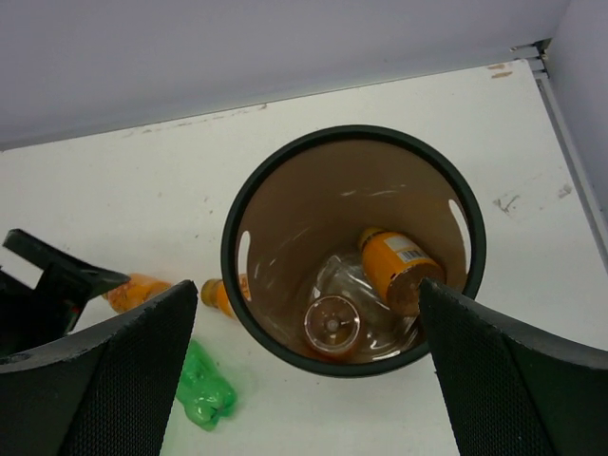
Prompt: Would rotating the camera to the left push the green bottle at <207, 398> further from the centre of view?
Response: no

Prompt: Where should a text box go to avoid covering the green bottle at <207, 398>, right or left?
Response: right

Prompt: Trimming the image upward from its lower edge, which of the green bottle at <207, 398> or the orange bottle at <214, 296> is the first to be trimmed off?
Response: the green bottle

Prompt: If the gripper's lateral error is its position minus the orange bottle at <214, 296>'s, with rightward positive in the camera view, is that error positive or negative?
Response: positive

